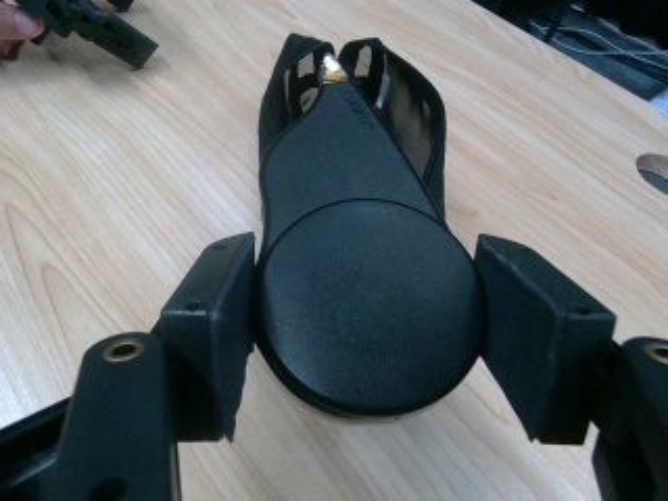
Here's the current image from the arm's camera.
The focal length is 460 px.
Given the spot at [368, 284] and the spot at [412, 424], return the one farther from the camera.
the spot at [412, 424]
So how far away from us is the spot at [228, 111] in this picture?
12.6in
Measured from the camera, is the spot at [652, 82] farther than the spot at [337, 447]? (Y/N)
Y
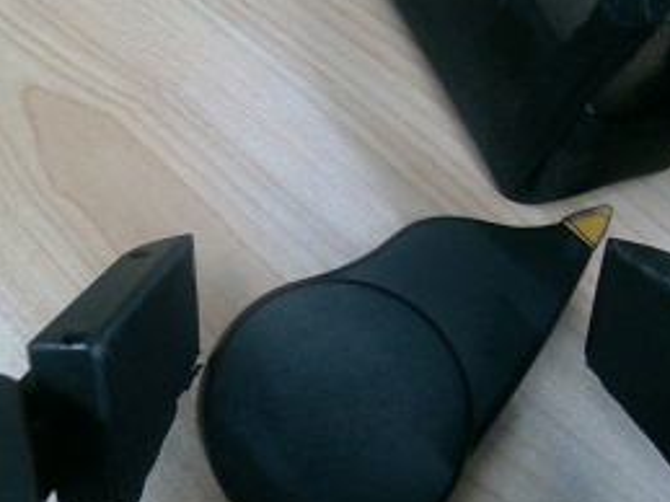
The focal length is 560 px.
Given the spot at [128, 58] and the spot at [635, 469], return the one farther from the camera.
the spot at [128, 58]
So how far away from us is the spot at [65, 112] in this picture?
5.6in
Measured from the camera, is the spot at [200, 65] farther than the spot at [133, 309]? (Y/N)
Y
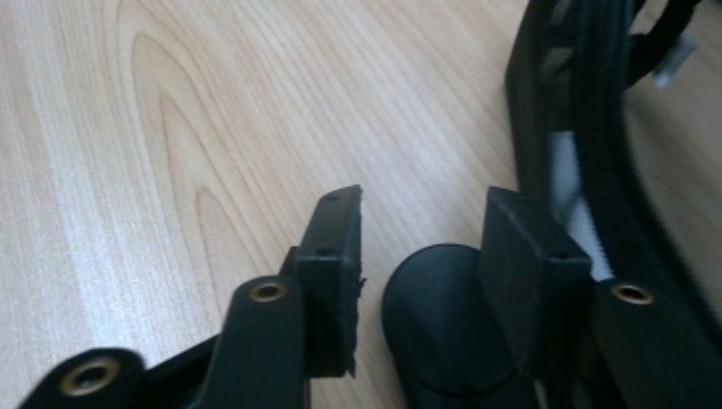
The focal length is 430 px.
Given the spot at [102, 26] and the spot at [383, 249], return the one farther from the camera.
the spot at [102, 26]
So how far away from us is the spot at [165, 213] in this picture?
6.3in
Measured from the camera, is the spot at [139, 272] farther than the spot at [403, 195]? (Y/N)
N
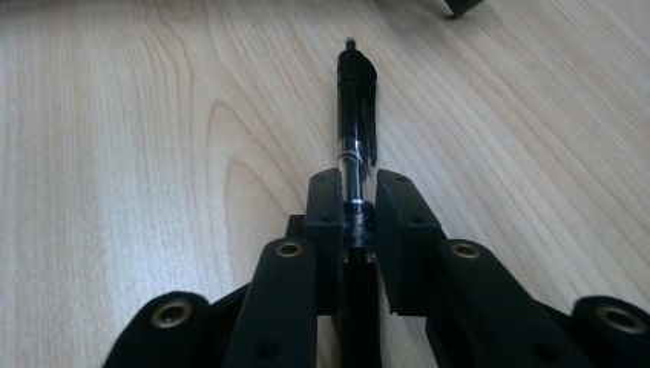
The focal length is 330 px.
Given the spot at [167, 276] and the spot at [173, 114], return the one farther from the camera.
the spot at [173, 114]
So how far away from us is the spot at [515, 23] in this picture?
6.5in
Measured from the camera, is the spot at [189, 170] farther than the spot at [567, 26]? (Y/N)
N
